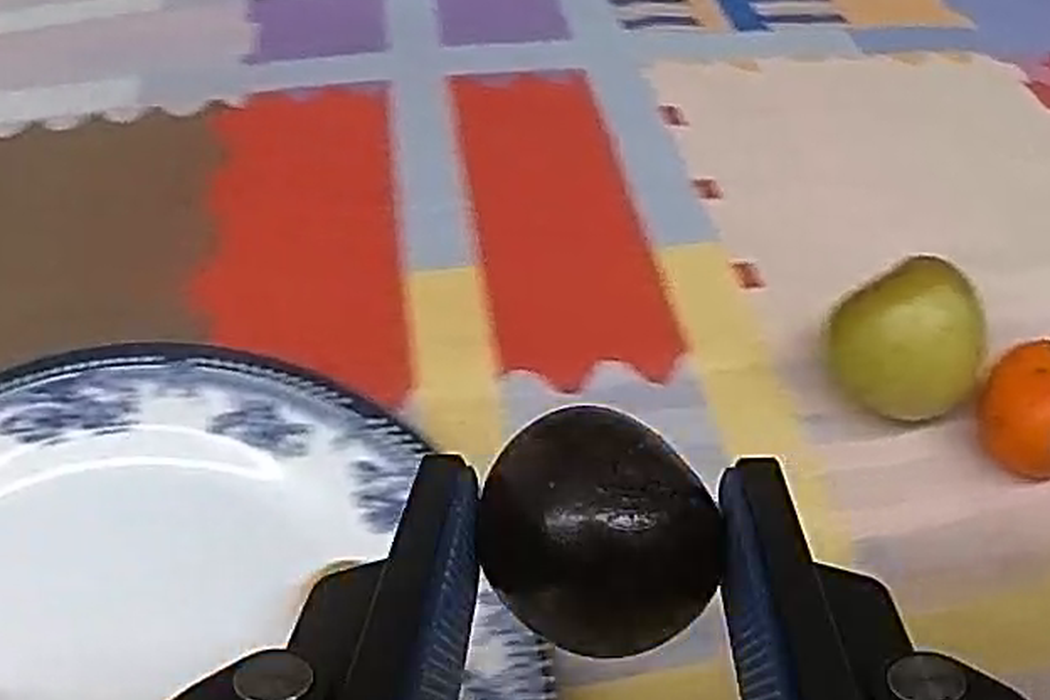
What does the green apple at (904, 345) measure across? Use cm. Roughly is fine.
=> Around 5 cm across.
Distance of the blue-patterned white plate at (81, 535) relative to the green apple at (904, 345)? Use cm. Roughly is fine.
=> Approximately 24 cm.
